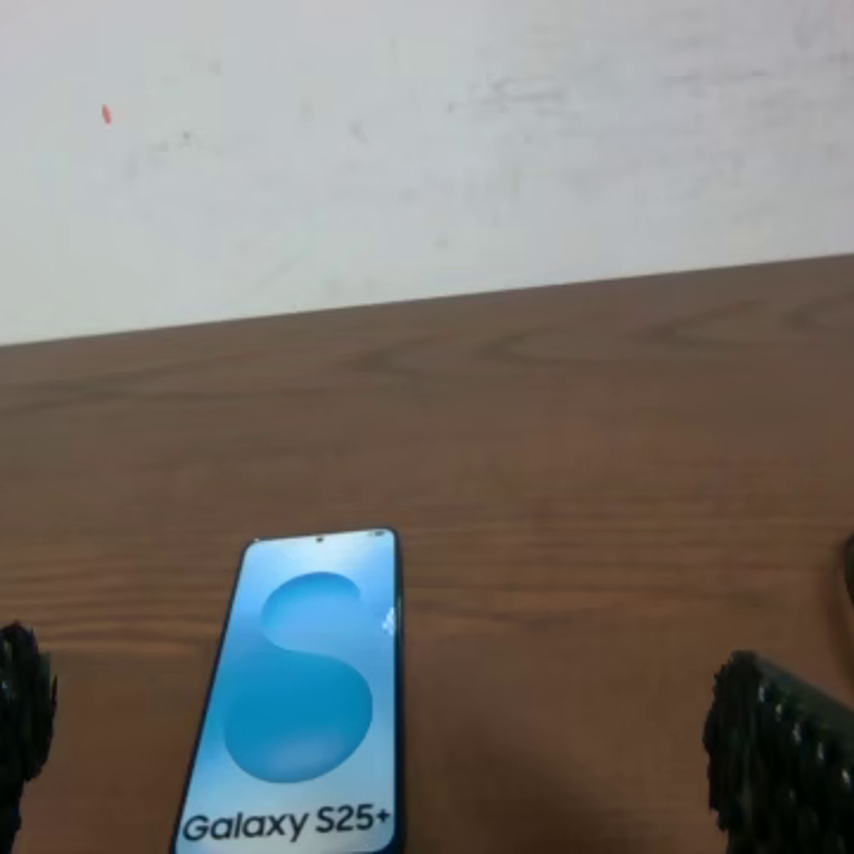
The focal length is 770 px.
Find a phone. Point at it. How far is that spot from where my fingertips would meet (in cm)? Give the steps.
Where the fingertips would meet: pixel (370, 700), depth ≈ 9.5 cm
Phone: pixel (295, 772), depth ≈ 26.1 cm
Ahead = object depth - fingertip depth = 26.1 - 9.5 = 16.6 cm
Right of the fingertips ≈ -2.7 cm
Down from the fingertips ≈ 8.3 cm
Distance = sqrt(ahead^2 + right^2 + down^2) = sqrt(16.6^2 + (-2.7)^2 + 8.3^2) = 18.8 cm
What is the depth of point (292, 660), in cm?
30.4
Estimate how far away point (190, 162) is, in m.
0.562
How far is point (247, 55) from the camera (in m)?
0.526
